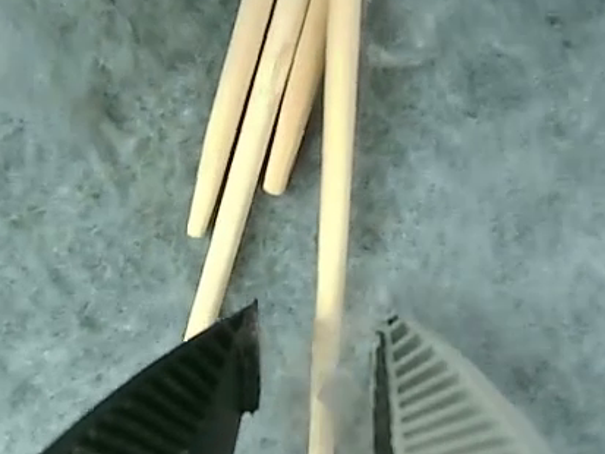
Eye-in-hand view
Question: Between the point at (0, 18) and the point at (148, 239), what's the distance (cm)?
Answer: 5.1 centimeters.

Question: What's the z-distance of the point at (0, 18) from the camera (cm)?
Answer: 12.5 centimeters.

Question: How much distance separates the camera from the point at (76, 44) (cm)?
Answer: 12.6 centimeters.

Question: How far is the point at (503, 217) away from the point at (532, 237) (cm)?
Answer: 0.7 centimeters.

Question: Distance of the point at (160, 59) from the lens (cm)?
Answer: 12.6 centimeters.

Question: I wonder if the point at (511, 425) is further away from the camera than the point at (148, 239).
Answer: No.

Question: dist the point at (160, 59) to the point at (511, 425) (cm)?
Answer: 8.8 centimeters.

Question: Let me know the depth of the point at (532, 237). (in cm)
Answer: 13.3 centimeters.

